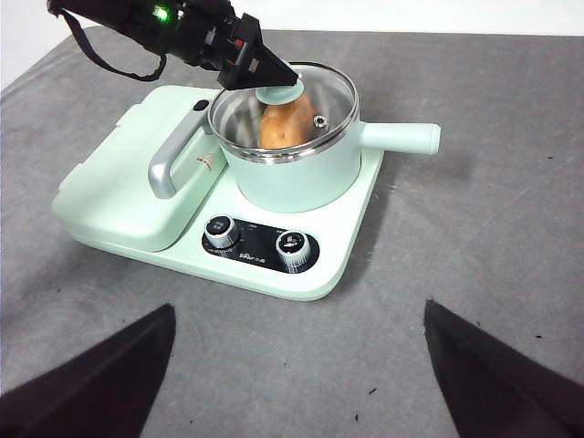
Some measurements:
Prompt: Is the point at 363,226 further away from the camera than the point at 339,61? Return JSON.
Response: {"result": false}

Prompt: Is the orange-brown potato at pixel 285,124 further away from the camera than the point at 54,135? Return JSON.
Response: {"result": false}

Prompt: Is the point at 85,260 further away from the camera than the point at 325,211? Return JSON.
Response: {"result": true}

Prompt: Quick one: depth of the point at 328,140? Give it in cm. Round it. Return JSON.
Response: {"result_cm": 39}

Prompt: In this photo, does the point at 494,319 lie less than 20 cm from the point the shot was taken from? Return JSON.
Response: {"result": false}

